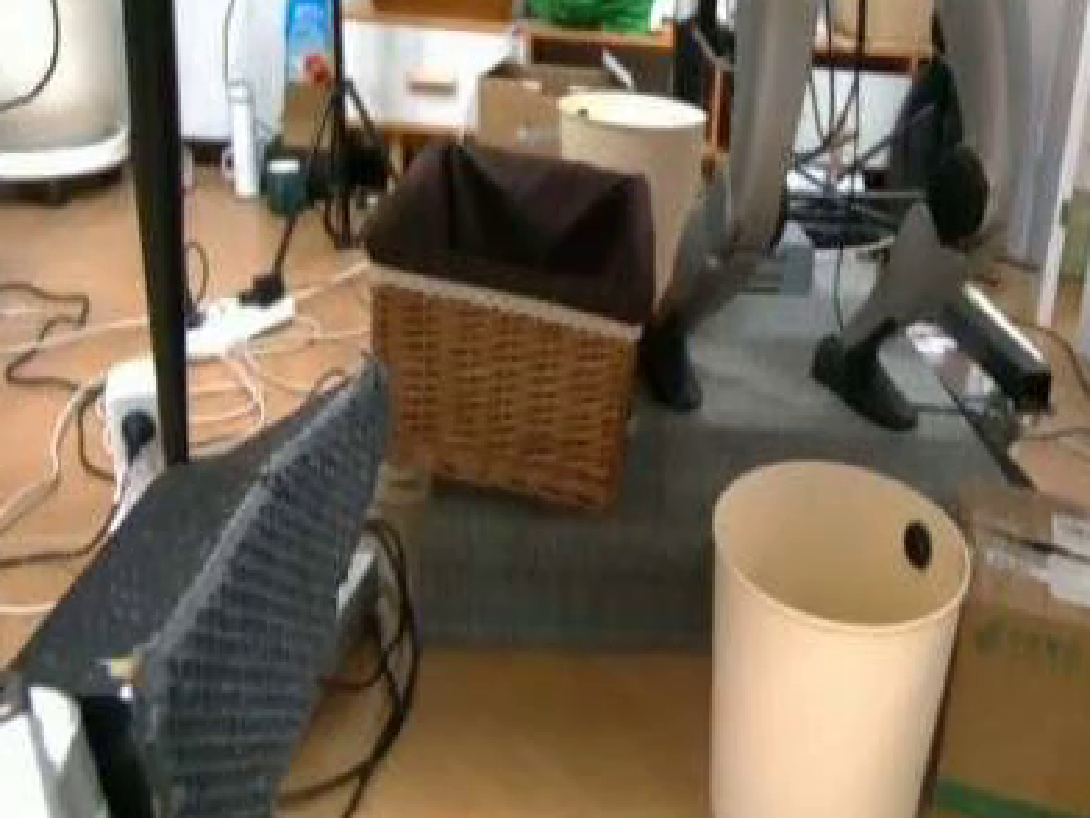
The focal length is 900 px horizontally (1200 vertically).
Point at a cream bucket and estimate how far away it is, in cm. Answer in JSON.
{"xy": [832, 677], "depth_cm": 70.4}
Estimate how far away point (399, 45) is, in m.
2.27
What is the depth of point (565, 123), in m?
1.44
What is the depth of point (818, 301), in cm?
174.5
